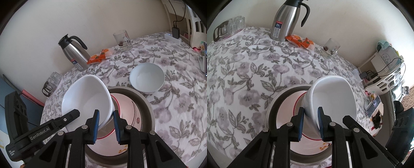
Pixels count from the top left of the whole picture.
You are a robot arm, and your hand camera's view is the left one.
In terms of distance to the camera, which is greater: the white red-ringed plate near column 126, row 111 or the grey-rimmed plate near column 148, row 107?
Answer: The white red-ringed plate.
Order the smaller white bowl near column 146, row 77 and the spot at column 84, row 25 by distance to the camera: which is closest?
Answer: The smaller white bowl near column 146, row 77.
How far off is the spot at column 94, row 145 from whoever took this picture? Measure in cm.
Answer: 18.3 centimeters.
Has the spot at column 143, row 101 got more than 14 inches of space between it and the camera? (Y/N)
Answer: N.
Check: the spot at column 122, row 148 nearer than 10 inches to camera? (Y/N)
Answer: Y.
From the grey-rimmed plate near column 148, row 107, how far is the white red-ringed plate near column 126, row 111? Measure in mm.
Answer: 63 millimeters.
